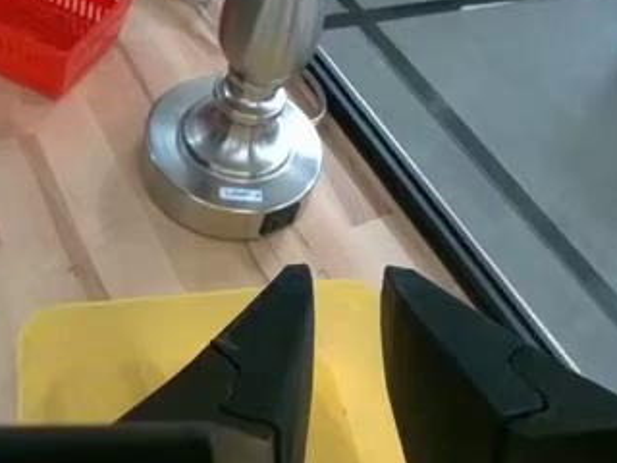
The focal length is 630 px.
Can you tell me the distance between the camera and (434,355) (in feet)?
0.26

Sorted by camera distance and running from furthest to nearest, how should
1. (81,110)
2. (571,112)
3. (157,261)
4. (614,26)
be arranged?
1. (614,26)
2. (571,112)
3. (81,110)
4. (157,261)

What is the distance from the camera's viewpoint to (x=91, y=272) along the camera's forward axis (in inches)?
15.19

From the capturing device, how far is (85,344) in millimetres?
324

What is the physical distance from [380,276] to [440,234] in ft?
0.20

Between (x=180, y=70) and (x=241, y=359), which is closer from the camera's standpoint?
(x=241, y=359)

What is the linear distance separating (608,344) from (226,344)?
5.915ft

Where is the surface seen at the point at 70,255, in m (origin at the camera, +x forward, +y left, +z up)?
(0.389, 0.147, -0.015)

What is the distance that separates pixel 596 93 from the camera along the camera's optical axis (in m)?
2.36

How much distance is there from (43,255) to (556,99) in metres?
2.22

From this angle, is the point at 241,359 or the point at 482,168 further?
the point at 482,168

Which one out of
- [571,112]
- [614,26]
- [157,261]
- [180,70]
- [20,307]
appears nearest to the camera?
[20,307]

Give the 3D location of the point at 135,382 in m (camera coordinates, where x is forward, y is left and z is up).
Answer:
(0.357, 0.097, -0.084)

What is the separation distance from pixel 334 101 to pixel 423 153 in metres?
1.42

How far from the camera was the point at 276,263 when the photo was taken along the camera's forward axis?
431 mm

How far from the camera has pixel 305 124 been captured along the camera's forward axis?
0.46 meters

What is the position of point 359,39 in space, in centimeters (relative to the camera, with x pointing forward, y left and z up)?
(214.4, -17.5, 66.3)

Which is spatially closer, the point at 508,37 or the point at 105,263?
the point at 105,263

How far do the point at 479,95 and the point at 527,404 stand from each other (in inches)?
86.96

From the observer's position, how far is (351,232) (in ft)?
1.52

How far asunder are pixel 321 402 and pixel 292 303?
0.31m

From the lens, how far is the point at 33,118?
0.44 meters

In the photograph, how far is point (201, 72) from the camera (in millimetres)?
518
